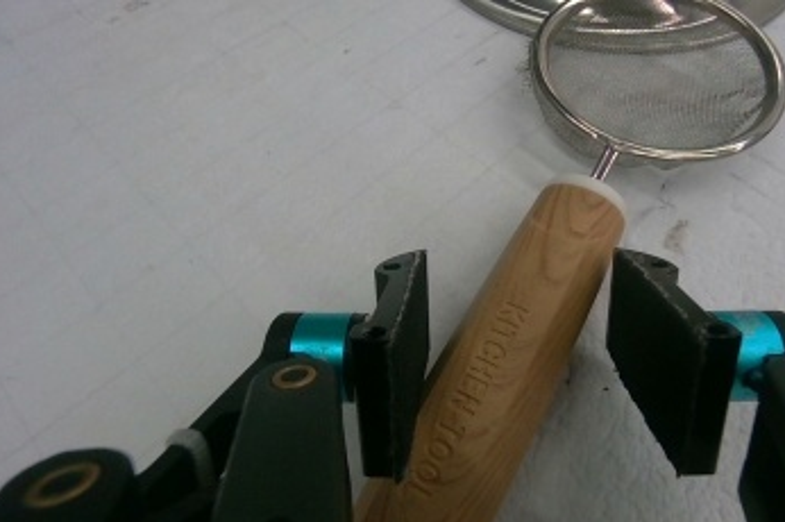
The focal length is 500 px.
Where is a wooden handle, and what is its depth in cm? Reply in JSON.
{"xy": [497, 371], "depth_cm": 9.0}
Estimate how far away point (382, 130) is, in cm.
14.5
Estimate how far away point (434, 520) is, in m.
0.078
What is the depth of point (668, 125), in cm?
14.4
